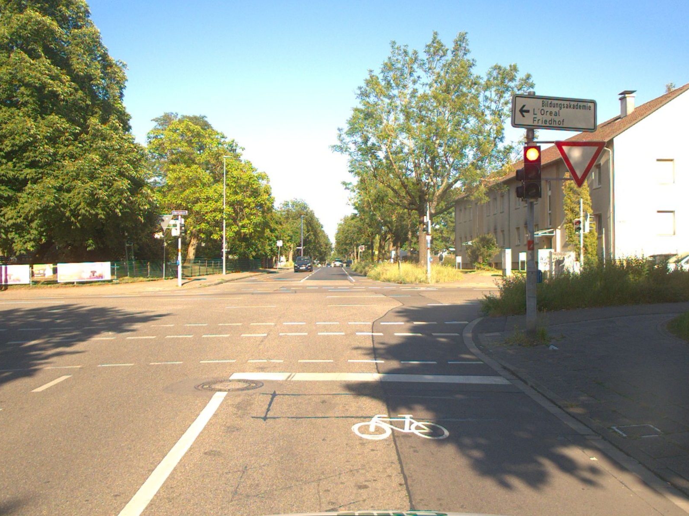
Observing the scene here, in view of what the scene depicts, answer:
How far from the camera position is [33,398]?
773 cm

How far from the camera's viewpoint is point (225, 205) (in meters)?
53.3

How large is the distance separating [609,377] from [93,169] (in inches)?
1051

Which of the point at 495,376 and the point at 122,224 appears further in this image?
the point at 122,224

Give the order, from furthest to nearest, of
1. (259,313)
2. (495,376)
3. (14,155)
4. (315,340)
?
(14,155)
(259,313)
(315,340)
(495,376)

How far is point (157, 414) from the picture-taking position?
22.2 ft

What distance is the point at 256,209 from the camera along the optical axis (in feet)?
185

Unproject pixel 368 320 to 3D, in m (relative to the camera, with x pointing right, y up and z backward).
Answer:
(0.54, -1.33, -15.54)

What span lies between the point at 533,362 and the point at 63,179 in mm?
26701

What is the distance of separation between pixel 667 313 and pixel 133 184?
26.4 m

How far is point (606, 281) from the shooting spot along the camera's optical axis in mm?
16042

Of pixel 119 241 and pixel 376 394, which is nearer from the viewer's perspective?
pixel 376 394

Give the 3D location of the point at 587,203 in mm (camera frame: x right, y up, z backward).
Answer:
(12526, 2683, -35596)

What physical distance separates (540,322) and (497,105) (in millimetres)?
28494

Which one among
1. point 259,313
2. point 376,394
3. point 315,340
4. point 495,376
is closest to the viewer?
point 376,394

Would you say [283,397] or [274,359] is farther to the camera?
[274,359]

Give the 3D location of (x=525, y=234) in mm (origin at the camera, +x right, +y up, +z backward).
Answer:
(13847, 1753, -53082)

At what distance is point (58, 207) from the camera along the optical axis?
30.3m

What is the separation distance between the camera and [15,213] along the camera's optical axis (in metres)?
31.7

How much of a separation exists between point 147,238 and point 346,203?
3884cm

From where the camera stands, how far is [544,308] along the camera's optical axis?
1560 centimetres

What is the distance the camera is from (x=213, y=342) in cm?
1220

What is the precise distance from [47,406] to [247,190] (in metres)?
48.0
